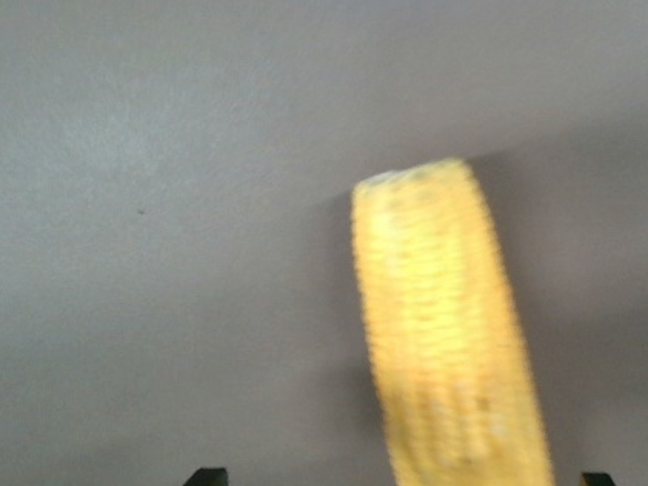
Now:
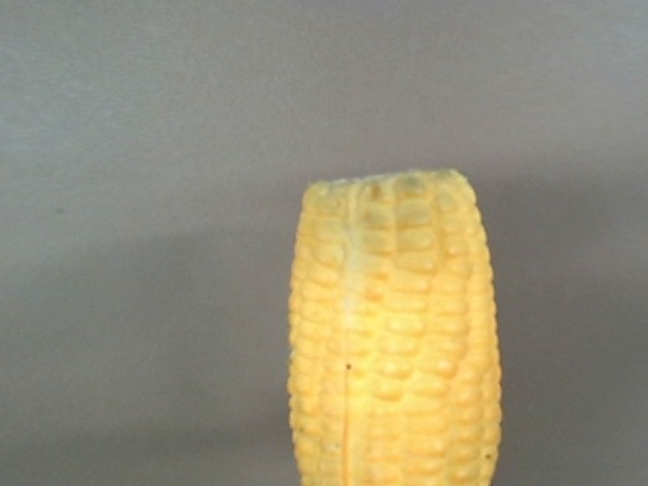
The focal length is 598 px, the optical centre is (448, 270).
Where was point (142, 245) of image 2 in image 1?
[217, 233]
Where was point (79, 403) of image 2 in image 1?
[185, 395]
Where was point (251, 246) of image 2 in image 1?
[321, 220]
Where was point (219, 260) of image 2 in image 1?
[292, 239]
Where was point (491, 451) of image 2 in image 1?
moved
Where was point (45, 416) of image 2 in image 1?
[158, 409]
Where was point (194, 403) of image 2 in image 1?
[291, 387]
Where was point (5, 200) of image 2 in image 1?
[90, 206]
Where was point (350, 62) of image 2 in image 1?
[393, 4]
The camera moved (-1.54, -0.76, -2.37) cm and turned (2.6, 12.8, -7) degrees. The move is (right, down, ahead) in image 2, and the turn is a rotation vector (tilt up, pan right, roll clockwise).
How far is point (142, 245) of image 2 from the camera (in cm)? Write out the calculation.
In image 1: (217, 233)
Lens distortion: small
With the camera's turn undone = (217, 233) rotated by (-2.6, -12.8, 7) degrees = (53, 217)
Disparity in x = 53 - 142 = -89 px
Pixels from centre = 53 - 448 = -395 px
Depth = (focal length * move right - pixels from centre * move ahead) / disparity = (598 * (-1.54) - (-395) * (-2.37)) / (-89) = (-920.92 - 936.15) / (-89) = -1857.07 / (-89) = 20.9 cm
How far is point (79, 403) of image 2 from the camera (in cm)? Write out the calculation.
In image 1: (185, 395)
Lens distortion: small
With the camera's turn undone = (185, 395) rotated by (-2.6, -12.8, 7) degrees = (-17, 397)
Disparity in x = -17 - 79 = -96 px
Pixels from centre = -17 - 448 = -465 px
Depth = (focal length * move right - pixels from centre * move ahead) / disparity = (598 * (-1.54) - (-465) * (-2.37)) / (-96) = (-920.92 - 1102.05) / (-96) = -2022.97 / (-96) = 21.1 cm
